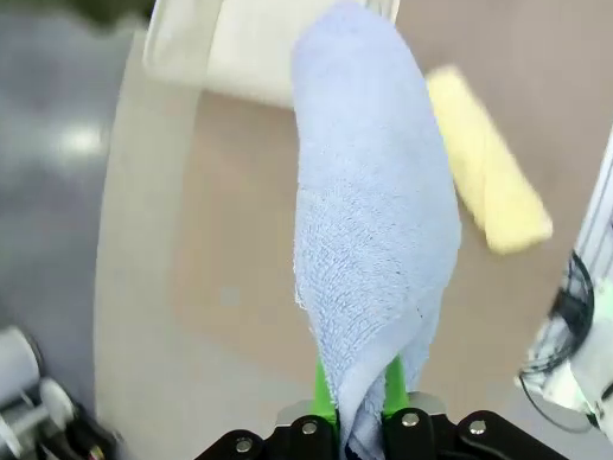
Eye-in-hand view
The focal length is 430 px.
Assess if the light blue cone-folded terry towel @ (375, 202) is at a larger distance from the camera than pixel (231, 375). no
